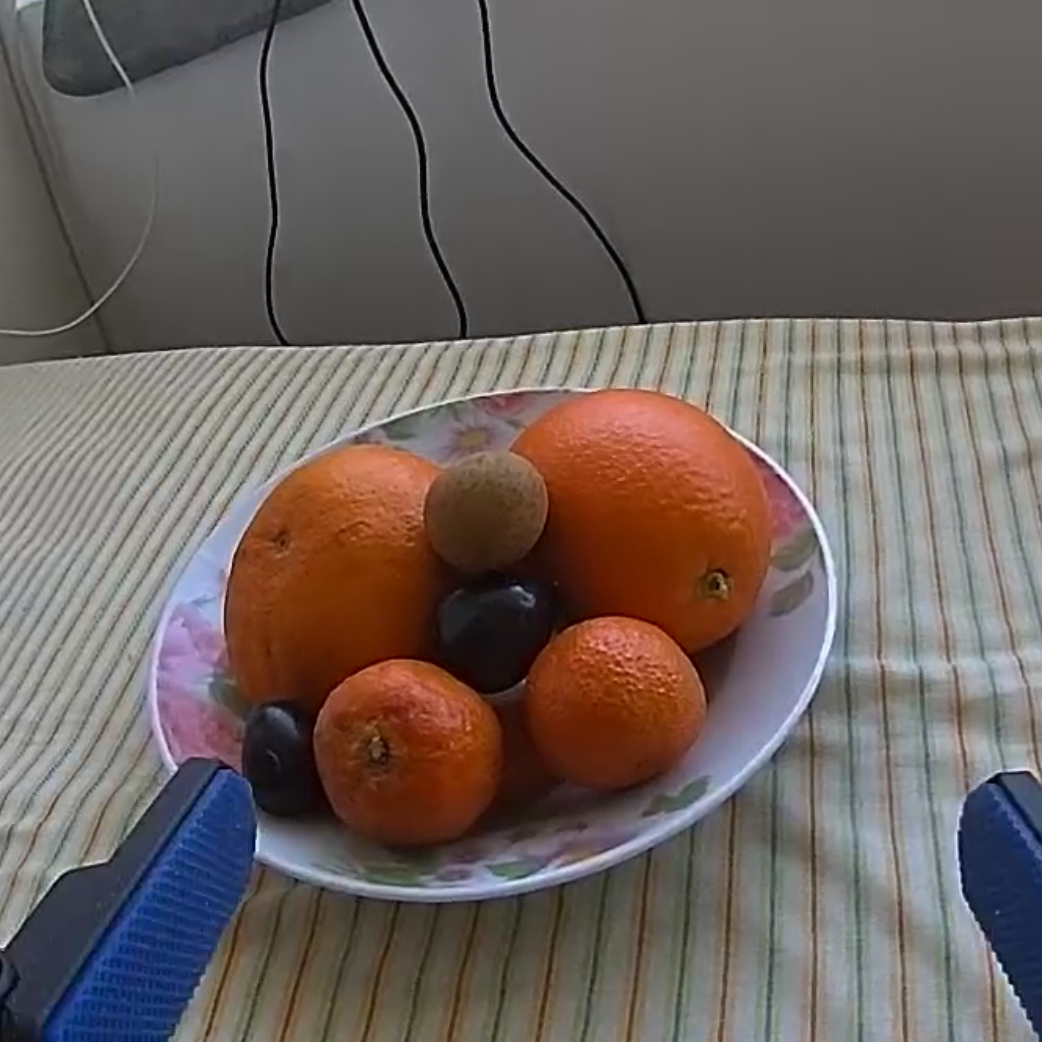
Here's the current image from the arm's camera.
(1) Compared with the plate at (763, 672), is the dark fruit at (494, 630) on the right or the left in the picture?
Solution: left
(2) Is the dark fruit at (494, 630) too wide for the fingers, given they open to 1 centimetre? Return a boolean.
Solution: true
